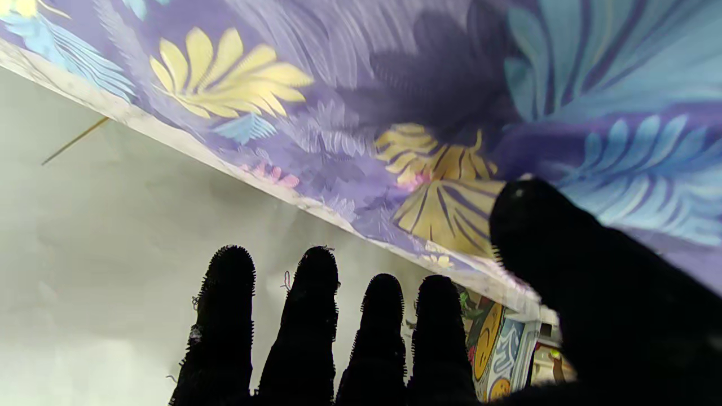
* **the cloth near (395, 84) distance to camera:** 13.3 cm
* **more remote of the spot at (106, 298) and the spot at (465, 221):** The spot at (106, 298)
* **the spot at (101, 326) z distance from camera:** 37.1 cm
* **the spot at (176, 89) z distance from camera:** 21.1 cm
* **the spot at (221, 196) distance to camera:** 49.4 cm
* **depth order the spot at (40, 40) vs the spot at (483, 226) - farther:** The spot at (40, 40)
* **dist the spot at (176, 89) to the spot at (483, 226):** 21.4 cm
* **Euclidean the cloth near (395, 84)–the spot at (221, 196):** 43.0 cm
